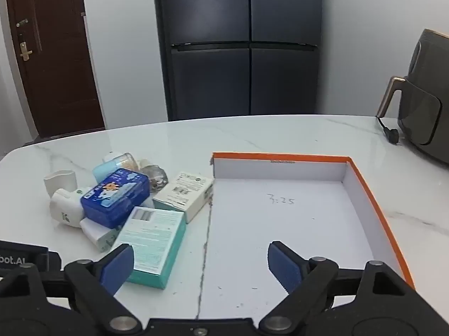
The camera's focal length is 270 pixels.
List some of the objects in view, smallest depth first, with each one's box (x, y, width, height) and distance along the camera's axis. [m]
teal and white box: [113, 207, 73, 82], 0.302 m
blue box: [80, 169, 70, 59], 0.312 m
white tray with orange rim: [199, 153, 214, 171], 0.364 m
light blue bottle: [92, 153, 47, 30], 0.415 m

